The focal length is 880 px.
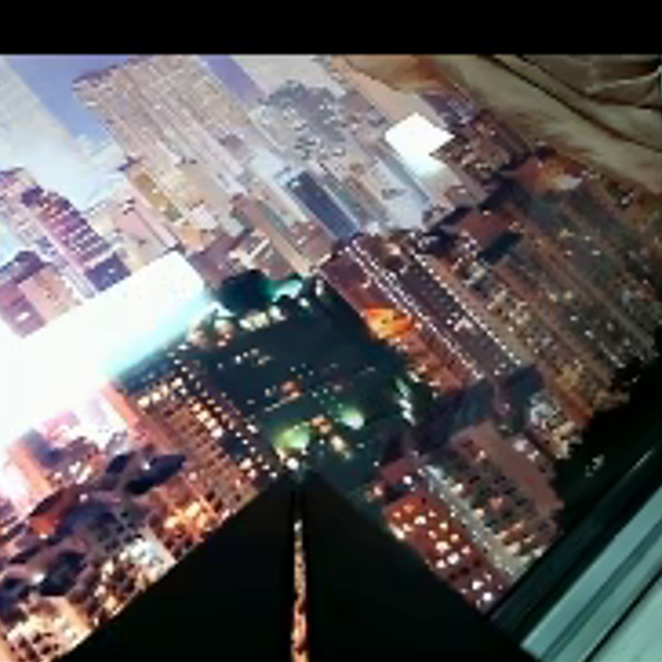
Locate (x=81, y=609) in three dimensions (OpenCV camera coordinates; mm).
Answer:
(-138, 155, 472)

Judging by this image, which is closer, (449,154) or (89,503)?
(89,503)

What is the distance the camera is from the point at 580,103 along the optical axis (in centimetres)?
69.7

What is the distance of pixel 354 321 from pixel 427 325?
2.09 inches

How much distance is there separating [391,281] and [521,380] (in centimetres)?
11.4

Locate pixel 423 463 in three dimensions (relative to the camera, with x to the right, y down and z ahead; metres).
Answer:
(0.060, 0.086, 0.567)

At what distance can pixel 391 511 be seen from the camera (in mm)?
546

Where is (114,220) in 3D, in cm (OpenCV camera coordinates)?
(-14.7, -7.5, 58.9)

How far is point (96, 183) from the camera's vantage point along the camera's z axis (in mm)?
595

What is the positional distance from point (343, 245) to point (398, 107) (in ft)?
0.461

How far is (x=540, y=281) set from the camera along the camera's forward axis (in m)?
0.660

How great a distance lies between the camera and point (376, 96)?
69.5 cm

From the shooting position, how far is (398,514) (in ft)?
1.791

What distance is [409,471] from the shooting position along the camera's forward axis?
0.562 metres

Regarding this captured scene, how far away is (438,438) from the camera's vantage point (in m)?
0.578

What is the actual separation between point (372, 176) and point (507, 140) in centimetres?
12.6

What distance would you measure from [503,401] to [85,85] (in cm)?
37.1

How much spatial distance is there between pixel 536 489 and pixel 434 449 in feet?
0.241

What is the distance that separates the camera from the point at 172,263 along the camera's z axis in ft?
1.907
